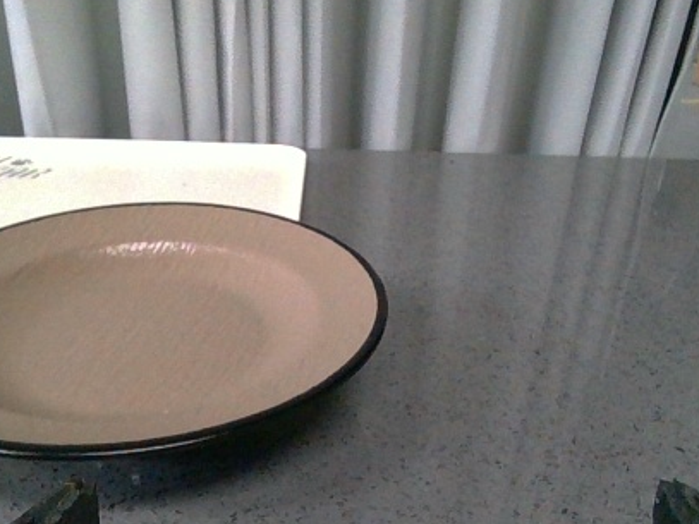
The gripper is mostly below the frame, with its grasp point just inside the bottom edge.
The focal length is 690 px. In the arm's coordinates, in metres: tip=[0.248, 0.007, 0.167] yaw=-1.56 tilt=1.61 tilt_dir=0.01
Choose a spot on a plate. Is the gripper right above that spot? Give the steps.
Plate: pixel (136, 329)
Going straight down, the gripper lands: below the image
Error right in the image ~ -0.094 m
Error up in the image ~ 0.223 m
Image right, in the arm's axes = (cos(yaw), sin(yaw)) = (cos(-1.56), sin(-1.56)) = (0.011, -1.000)
Image up, in the arm's axes = (-sin(yaw), cos(yaw)) = (1.000, 0.011)
Move = error right * image right + error up * image up = -0.094 * (0.011, -1.000) + 0.223 * (1.000, 0.011) = (0.222, 0.096) m
Target = tip + move = (0.248, 0.007) + (0.222, 0.096) = (0.470, 0.103) m
Length of the move = sqrt(0.222**2 + 0.096**2) = 0.242 m
Lined up (within 0.02 m)? 0.242 >= 0.02, so no
